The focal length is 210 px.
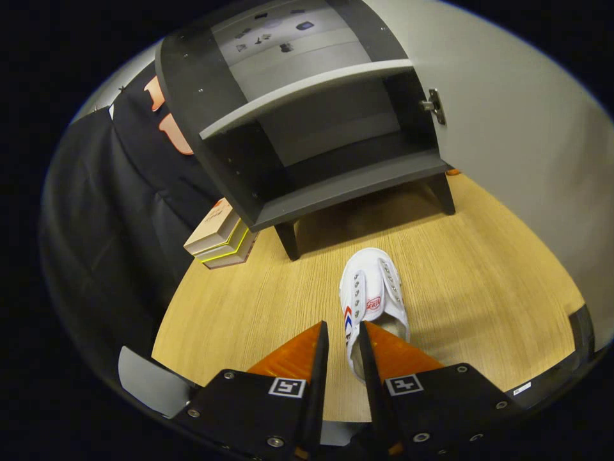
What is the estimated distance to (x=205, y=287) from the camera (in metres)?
0.486

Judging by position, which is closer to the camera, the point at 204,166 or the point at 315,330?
the point at 315,330

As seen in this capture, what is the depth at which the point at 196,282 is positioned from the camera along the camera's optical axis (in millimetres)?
538

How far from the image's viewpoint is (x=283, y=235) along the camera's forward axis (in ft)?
1.269

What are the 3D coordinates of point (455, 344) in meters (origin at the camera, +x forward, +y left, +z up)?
(0.155, -0.158, -0.146)

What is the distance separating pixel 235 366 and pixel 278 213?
0.303 metres

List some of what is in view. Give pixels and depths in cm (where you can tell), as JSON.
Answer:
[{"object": "table", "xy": [234, 314], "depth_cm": 36.0}, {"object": "shoe cabinet", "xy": [285, 116], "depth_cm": 47.1}, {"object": "metal hinge", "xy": [433, 105], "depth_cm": 18.2}, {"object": "white canvas shoe", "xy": [373, 301]}]

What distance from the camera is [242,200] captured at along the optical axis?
1.075 feet

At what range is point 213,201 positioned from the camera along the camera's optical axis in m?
0.885

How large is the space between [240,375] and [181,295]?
58.6 centimetres

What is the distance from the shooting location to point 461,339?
0.155 meters

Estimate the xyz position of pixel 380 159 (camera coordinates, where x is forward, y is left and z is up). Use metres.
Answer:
(0.352, -0.131, 0.155)

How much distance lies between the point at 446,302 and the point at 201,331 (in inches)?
18.09

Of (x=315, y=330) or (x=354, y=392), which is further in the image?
(x=354, y=392)

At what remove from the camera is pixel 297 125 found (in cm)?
48.9

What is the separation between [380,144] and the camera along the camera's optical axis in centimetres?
42.6

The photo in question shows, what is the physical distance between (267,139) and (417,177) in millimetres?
404
